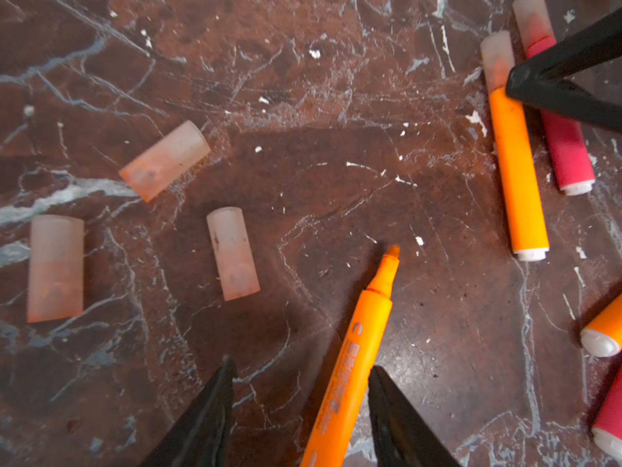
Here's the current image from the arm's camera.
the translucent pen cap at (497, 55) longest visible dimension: 0.035 m
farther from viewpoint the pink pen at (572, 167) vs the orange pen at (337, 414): The pink pen
